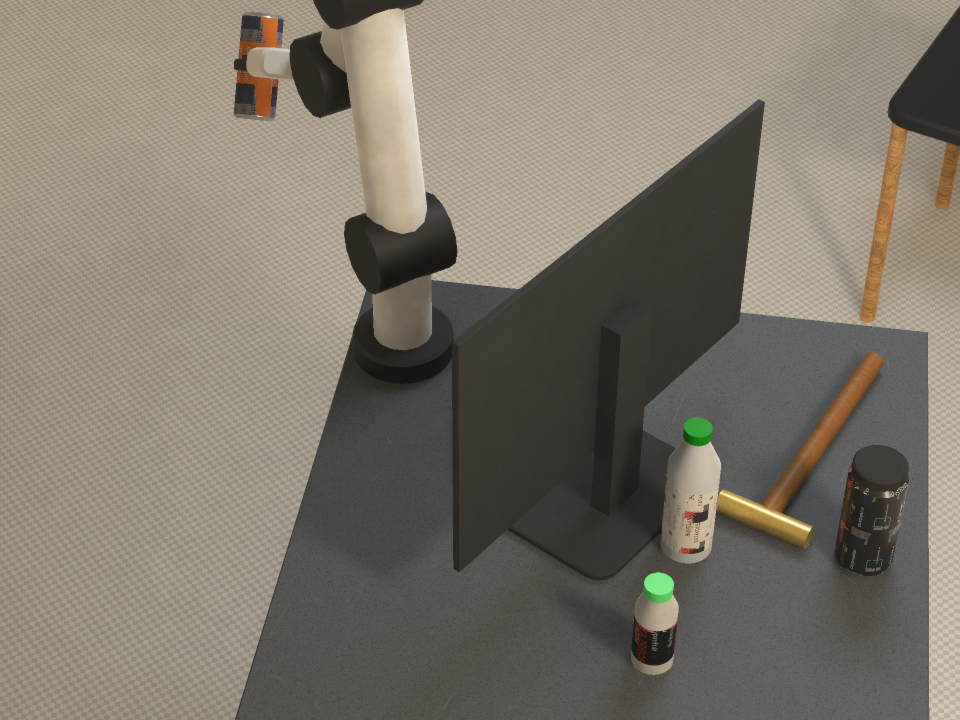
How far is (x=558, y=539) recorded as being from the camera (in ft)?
7.526

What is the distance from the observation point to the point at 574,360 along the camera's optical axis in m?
2.140

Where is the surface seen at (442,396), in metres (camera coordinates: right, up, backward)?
(-0.045, -0.044, -2.478)

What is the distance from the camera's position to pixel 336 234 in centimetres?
391.2

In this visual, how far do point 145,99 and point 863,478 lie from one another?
2415mm

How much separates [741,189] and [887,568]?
443mm

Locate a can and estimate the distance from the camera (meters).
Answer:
(249,86), 2.631 meters

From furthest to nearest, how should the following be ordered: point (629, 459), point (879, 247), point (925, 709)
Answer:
1. point (879, 247)
2. point (629, 459)
3. point (925, 709)

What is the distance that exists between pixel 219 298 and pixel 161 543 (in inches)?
23.76

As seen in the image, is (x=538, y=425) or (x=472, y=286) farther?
(x=472, y=286)

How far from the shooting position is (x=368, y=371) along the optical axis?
8.189 feet

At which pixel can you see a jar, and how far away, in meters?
[872,510], 2.193 meters

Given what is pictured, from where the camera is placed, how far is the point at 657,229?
7.080 ft

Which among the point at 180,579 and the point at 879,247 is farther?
the point at 879,247

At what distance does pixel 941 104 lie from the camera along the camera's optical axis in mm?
3441

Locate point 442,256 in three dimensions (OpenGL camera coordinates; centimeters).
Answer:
(-4.3, 12.0, -240.2)

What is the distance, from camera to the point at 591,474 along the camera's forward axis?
7.770 ft

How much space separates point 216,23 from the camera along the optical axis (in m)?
4.441

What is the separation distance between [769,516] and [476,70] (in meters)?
2.183
